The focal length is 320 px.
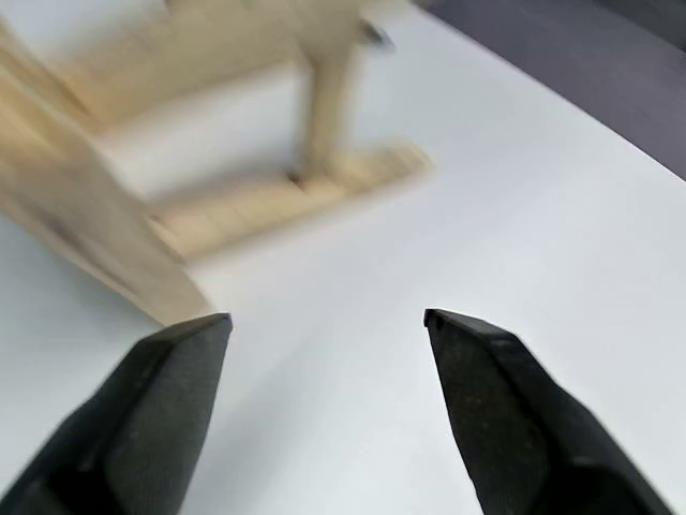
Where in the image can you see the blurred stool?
(98, 215)

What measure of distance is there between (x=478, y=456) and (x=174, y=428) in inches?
2.58

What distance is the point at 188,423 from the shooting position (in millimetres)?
75

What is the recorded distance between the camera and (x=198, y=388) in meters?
0.080

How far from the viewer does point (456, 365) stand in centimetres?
8.4

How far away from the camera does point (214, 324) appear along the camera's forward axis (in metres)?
0.091

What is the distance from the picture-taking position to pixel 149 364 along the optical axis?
6.5cm

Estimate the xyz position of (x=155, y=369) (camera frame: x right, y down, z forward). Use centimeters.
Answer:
(-3.6, 1.7, 6.3)

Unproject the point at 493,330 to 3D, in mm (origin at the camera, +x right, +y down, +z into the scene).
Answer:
(36, 11, 75)

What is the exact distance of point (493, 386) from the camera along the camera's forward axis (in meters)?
0.066

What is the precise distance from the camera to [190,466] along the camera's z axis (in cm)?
7.6

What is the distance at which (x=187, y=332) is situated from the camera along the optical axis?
78 mm

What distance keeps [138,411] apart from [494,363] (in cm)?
6.7
